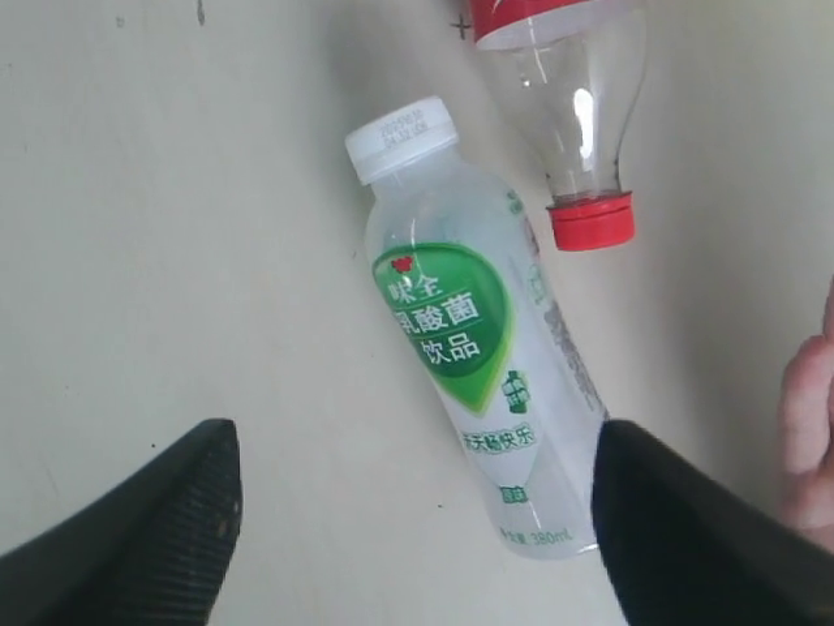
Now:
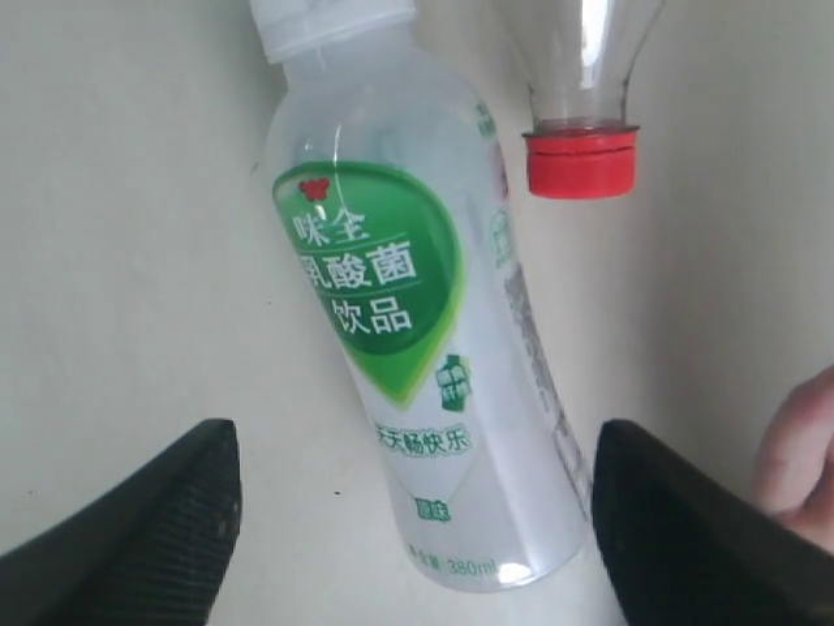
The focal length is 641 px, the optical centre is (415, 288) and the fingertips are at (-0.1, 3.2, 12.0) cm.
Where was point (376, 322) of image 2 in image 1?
[454, 353]
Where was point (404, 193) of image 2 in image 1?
[463, 259]
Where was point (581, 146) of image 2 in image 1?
[590, 211]
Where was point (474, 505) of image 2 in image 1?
[545, 486]
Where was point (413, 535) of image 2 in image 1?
[501, 518]
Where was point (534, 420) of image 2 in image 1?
[582, 417]
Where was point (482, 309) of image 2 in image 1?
[529, 335]
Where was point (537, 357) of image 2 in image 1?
[580, 370]
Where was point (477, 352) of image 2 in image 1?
[530, 367]
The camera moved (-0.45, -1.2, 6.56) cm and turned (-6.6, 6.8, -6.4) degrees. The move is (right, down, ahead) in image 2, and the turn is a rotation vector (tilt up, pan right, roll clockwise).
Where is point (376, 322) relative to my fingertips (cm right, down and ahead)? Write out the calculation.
In image 1: (454, 353)
Lens distortion: small
With the camera's turn undone = (454, 353) rotated by (6.6, -6.8, 6.4) degrees = (375, 279)
Parallax in y = 279 − 322 = -43 px
Pixels from centre = 279 − 288 = -9 px
Depth = (focal length × move down − pixels from centre × move ahead) / parallax = (641 × (-1.2) − (-9) × 6.56) / (-43) = (-769.2 − (-59.04)) / (-43) = -710.16 / (-43) = 16.5 cm
Right of the camera = (x − centre x) × depth / focal length = (376 − 415) × 16.5 / 641 = -1.0 cm
Down from the camera = (y − centre y) × depth / focal length = (322 − 288) × 16.5 / 641 = 0.9 cm
Offset = (right, down, depth) − fingertips = (-1.0, 0.9, 16.5) − (-0.1, 3.2, 12.0) = (-0.9, -2.3, 4.5) cm
Would the fingertips close on that exact spot? no
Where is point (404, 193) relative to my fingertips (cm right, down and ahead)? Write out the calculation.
In image 1: (463, 259)
Lens distortion: small
With the camera's turn undone = (463, 259) rotated by (6.6, -6.8, 6.4) degrees = (394, 186)
Parallax in x = 394 − 404 = -10 px
Pixels from centre = 394 − 415 = -21 px
Depth = (focal length × move right − pixels from centre × move ahead) / parallax = (641 × (-0.45) − (-21) × 6.56) / (-10) = (-288.45 − (-137.76)) / (-10) = -150.69 / (-10) = 15.1 cm
Right of the camera = (x − centre x) × depth / focal length = (404 − 415) × 15.1 / 641 = -0.3 cm
Down from the camera = (y − centre y) × depth / focal length = (193 − 288) × 15.1 / 641 = -2.2 cm
Offset = (right, down, depth) − fingertips = (-0.3, -2.2, 15.1) − (-0.1, 3.2, 12.0) = (-0.2, -5.4, 3.1) cm
Would the fingertips close on that exact spot? no
